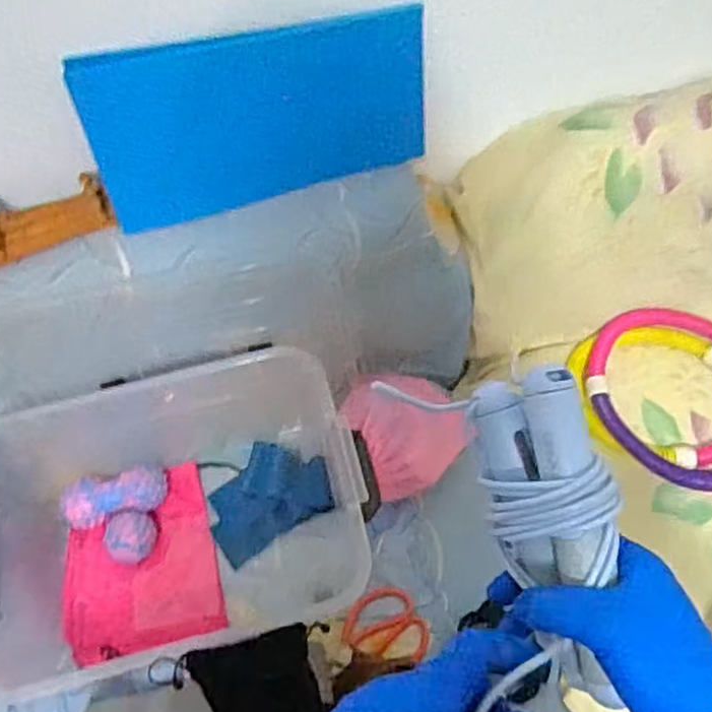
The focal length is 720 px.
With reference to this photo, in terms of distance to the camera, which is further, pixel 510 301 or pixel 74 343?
pixel 510 301

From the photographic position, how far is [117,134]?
0.824 m

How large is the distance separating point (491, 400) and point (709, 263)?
824 mm

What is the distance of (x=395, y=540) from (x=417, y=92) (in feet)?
1.943

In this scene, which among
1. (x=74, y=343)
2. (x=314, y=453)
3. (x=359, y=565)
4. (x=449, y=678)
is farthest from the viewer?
(x=314, y=453)

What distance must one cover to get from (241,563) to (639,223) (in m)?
0.728

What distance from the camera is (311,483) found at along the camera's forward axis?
3.390 ft

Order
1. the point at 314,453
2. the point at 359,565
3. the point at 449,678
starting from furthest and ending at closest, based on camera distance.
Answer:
the point at 314,453 → the point at 359,565 → the point at 449,678

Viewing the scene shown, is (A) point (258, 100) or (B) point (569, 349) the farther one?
(B) point (569, 349)

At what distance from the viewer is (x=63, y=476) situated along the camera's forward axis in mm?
1009

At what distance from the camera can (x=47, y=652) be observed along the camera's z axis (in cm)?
97.3

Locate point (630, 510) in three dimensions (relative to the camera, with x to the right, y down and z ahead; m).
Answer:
(0.398, 0.224, 1.039)

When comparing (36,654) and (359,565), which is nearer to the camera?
(359,565)

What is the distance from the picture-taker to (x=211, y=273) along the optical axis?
0.931 meters

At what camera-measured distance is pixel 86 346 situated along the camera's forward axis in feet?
3.095

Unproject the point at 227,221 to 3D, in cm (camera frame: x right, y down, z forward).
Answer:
(-16.1, -16.7, 89.9)

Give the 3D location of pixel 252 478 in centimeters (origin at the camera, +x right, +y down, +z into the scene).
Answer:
(-15.1, 18.0, 105.1)

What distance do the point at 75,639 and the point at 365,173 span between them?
0.721 meters

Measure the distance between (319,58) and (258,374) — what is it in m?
0.427

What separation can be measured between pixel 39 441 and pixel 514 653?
2.680 feet

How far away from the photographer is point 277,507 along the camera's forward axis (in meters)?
1.036

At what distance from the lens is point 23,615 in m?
0.968

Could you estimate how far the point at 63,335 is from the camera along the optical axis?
927 mm
